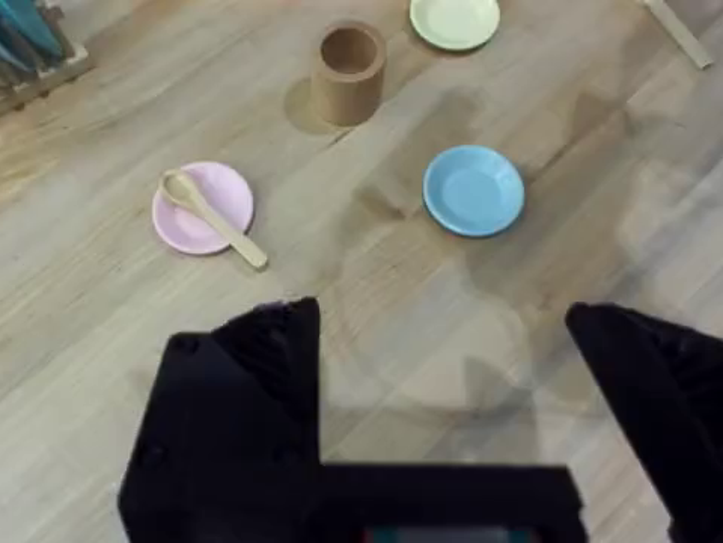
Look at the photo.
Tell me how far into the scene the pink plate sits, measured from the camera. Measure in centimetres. 42.2 centimeters
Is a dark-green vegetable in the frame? no
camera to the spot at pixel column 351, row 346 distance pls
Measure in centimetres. 40.6 centimeters
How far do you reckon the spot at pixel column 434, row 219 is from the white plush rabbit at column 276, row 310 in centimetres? I can't spot any white plush rabbit.
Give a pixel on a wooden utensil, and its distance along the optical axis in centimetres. column 213, row 219, 41.5 centimeters
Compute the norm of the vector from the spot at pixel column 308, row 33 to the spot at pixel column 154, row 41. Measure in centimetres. 13.9 centimeters
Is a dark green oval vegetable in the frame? no
